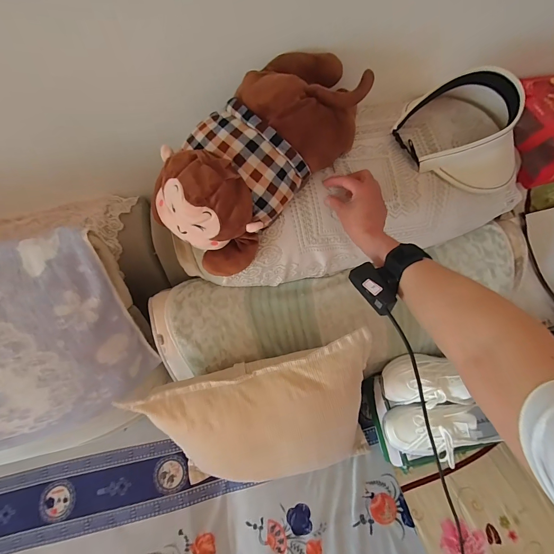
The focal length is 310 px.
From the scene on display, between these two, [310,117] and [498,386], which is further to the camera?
[310,117]

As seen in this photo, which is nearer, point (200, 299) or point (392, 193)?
point (392, 193)

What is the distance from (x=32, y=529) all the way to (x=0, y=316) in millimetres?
607

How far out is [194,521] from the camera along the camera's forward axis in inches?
28.83

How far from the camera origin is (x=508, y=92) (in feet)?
1.746

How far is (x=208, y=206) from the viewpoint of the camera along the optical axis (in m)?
0.436

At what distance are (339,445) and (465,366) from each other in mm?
465

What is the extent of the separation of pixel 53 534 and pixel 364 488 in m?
0.726

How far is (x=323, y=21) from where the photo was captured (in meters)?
0.720

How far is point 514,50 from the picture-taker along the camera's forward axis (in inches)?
45.84

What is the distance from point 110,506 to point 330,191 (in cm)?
87.1

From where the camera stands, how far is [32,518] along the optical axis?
2.351ft

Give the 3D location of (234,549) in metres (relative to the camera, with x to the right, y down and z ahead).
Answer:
(-0.098, 0.636, 0.720)

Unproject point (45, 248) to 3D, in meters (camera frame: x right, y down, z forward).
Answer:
(-0.334, -0.042, 0.444)

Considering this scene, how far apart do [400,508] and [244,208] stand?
77.5 centimetres

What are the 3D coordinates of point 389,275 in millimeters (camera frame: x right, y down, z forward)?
(147, -2, 406)

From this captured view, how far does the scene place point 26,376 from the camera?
1.637 feet

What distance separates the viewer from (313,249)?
578mm

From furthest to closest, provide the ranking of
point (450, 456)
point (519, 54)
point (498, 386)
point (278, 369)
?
point (519, 54) → point (450, 456) → point (278, 369) → point (498, 386)

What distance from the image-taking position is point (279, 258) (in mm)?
574

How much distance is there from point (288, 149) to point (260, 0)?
54.3cm

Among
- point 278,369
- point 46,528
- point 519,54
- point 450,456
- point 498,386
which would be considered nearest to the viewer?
point 498,386

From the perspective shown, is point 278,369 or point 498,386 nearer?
point 498,386
